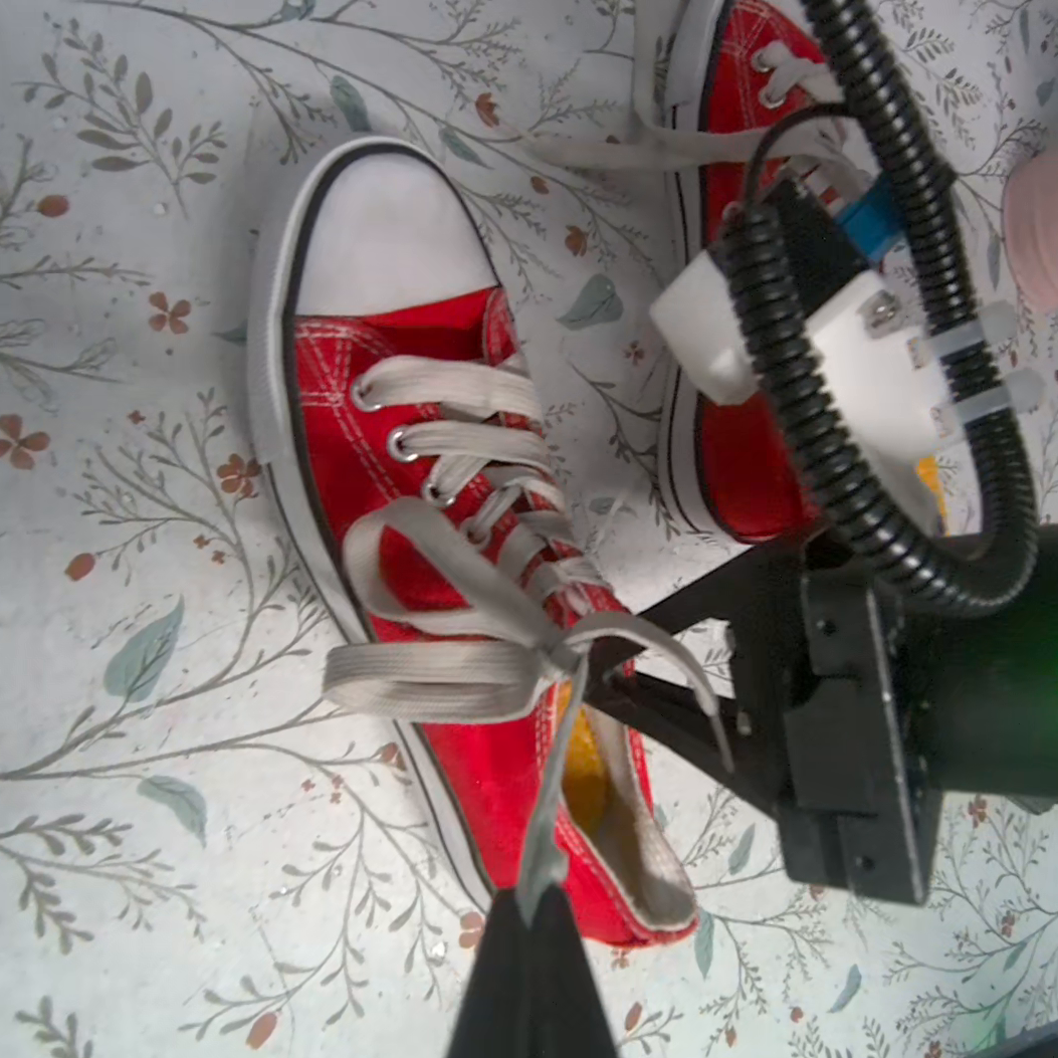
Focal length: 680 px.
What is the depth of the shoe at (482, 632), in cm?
18.7
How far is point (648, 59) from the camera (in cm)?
29.4
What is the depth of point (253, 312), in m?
0.19
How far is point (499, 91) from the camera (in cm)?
26.1
